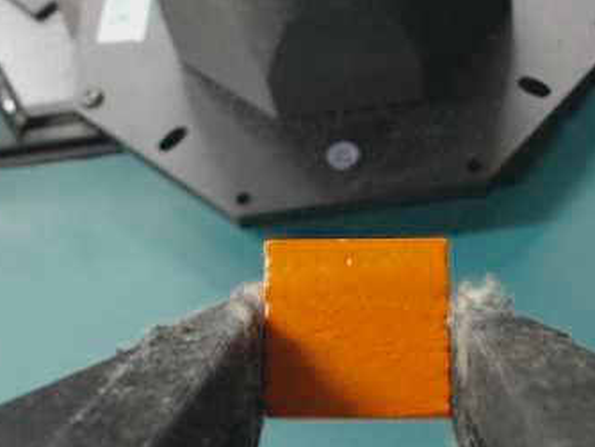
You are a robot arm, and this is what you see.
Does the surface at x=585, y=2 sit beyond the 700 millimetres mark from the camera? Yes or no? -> No.
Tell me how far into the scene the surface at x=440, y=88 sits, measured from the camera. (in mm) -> 355 millimetres.
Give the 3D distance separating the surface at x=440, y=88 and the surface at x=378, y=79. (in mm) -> 23 millimetres.
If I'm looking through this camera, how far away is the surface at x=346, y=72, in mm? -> 341 millimetres.
